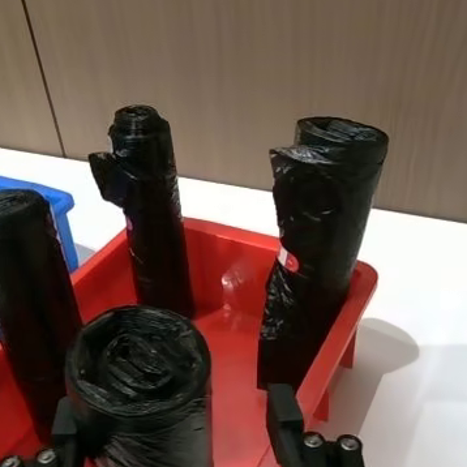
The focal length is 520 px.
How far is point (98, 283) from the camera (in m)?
0.35
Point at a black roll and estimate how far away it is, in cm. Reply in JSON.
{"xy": [141, 391], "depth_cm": 15.4}
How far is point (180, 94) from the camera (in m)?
0.53
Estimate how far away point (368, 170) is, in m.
0.25
